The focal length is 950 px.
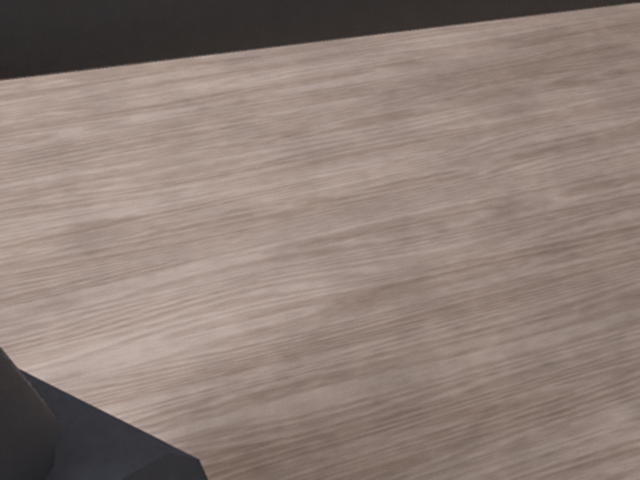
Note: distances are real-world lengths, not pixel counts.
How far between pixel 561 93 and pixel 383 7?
1.820 ft

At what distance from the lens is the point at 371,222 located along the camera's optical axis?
599mm

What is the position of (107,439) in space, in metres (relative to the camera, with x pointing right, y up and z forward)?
(-0.063, -0.059, 0.282)

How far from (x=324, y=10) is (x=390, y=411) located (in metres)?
0.308

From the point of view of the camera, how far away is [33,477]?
257 mm

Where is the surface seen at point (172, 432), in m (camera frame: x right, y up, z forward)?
(-0.072, -0.093, 0.463)

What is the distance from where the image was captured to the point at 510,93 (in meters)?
0.732

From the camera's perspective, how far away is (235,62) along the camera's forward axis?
0.772m

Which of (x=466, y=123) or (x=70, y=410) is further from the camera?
(x=466, y=123)

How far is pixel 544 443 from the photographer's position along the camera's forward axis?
45.8 cm

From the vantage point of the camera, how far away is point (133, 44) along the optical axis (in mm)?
180

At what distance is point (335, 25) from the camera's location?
20.8 centimetres

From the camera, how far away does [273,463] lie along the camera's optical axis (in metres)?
0.448

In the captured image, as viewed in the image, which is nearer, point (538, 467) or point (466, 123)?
point (538, 467)

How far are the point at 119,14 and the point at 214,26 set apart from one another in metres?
0.023

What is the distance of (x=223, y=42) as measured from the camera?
194 millimetres

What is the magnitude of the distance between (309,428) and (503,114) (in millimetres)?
336

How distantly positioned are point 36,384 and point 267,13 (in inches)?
6.76

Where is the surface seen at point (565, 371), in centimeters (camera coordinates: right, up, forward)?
(12.8, -6.8, 49.6)

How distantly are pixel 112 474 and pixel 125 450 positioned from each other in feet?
0.046

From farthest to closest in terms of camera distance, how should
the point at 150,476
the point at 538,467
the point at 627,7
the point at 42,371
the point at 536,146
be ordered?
1. the point at 627,7
2. the point at 536,146
3. the point at 42,371
4. the point at 538,467
5. the point at 150,476

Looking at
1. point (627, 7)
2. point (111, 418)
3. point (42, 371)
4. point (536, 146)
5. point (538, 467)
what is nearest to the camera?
point (111, 418)

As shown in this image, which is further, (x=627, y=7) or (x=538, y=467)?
(x=627, y=7)
